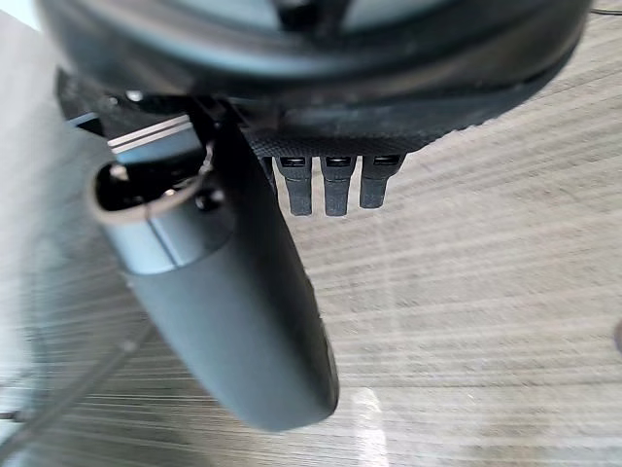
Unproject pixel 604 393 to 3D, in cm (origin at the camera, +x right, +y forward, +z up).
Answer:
(46.4, 45.1, -25.1)

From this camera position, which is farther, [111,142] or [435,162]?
[435,162]

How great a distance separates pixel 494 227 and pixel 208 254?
61.7 centimetres

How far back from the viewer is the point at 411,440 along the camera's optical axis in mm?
569

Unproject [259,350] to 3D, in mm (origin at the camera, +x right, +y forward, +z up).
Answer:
(-12, 63, -25)

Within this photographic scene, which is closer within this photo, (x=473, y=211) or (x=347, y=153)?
(x=347, y=153)

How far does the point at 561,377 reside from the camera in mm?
483

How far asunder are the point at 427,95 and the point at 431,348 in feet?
2.03

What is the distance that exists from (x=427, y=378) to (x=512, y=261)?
276 millimetres

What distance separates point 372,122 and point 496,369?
62.5 cm

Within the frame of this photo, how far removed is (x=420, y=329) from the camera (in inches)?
23.22

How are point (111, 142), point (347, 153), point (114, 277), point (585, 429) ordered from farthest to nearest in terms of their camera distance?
point (114, 277) > point (585, 429) > point (347, 153) > point (111, 142)

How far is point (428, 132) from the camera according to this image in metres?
0.07

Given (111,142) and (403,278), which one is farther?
(403,278)

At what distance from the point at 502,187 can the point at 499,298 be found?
0.21 meters

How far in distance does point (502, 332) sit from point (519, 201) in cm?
24.0

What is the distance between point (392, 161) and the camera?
11.9cm

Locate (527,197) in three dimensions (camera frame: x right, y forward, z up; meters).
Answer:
(0.389, 0.534, 0.070)

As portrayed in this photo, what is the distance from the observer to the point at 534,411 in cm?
49.3

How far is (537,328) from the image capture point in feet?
1.66

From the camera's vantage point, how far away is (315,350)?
0.248ft

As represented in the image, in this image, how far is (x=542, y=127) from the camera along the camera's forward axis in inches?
21.15

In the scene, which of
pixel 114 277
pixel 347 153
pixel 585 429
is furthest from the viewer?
pixel 114 277
